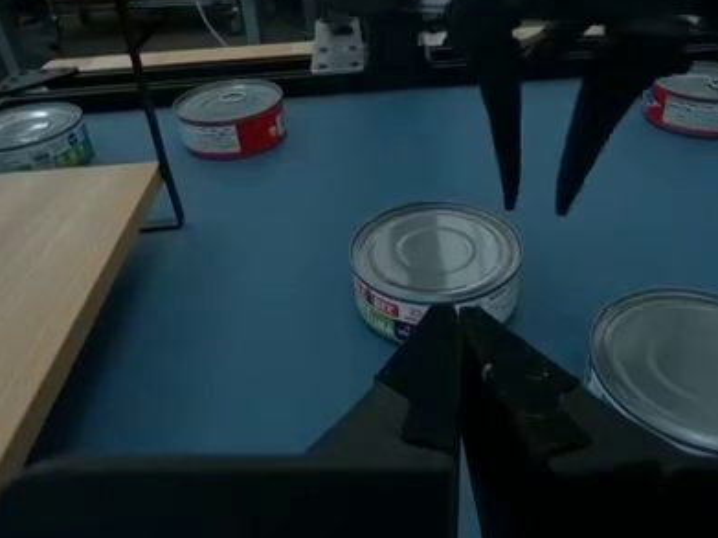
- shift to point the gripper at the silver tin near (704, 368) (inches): right: 4.1, then down: 2.9
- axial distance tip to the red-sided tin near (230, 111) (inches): 14.1
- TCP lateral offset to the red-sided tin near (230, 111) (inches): left: 5.9
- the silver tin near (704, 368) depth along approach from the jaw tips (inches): 4.1
